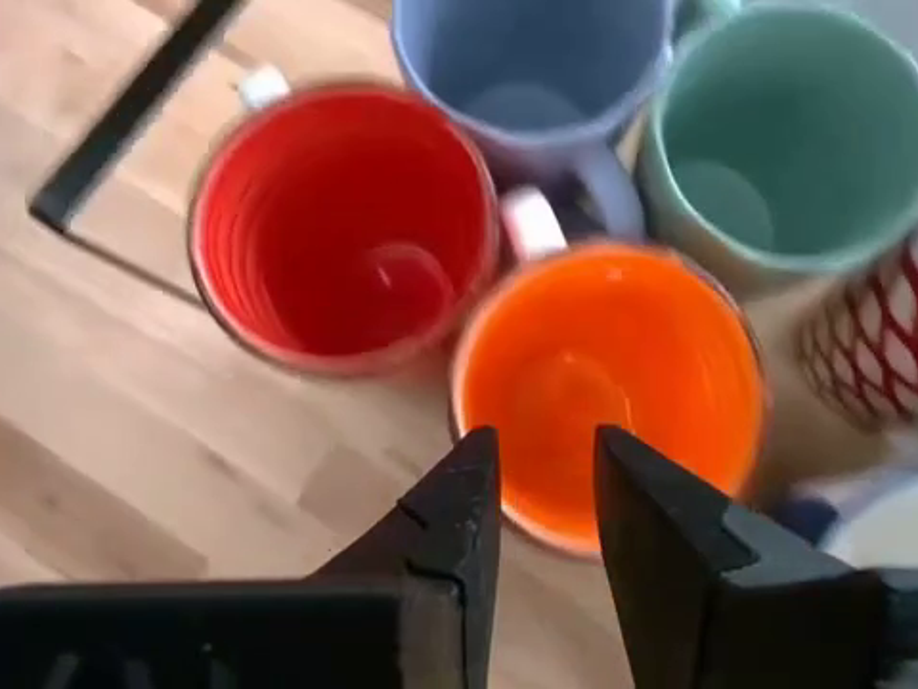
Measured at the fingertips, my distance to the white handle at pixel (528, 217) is 10.1 cm.
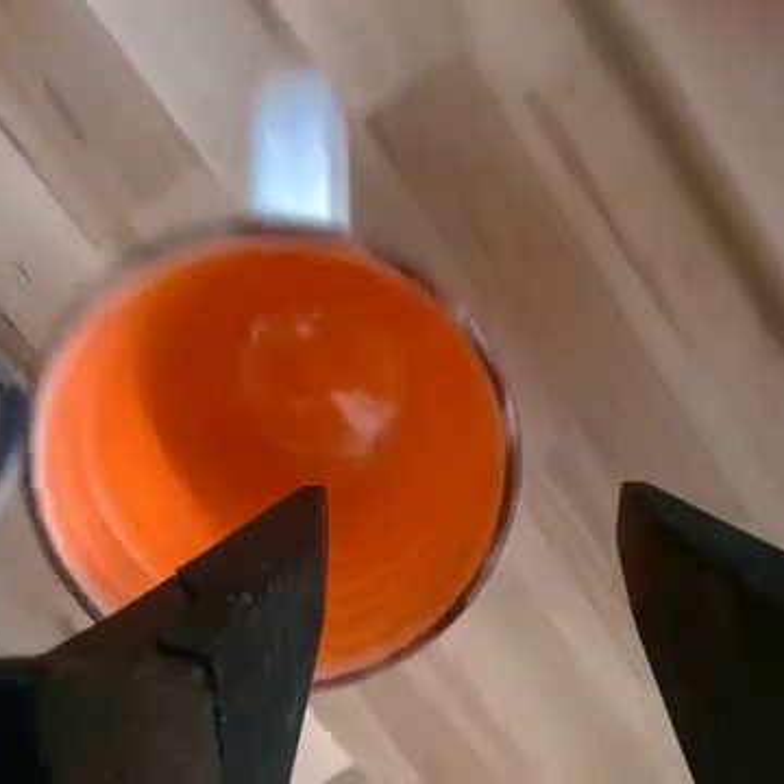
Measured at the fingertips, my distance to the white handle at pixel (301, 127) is 15.1 cm.
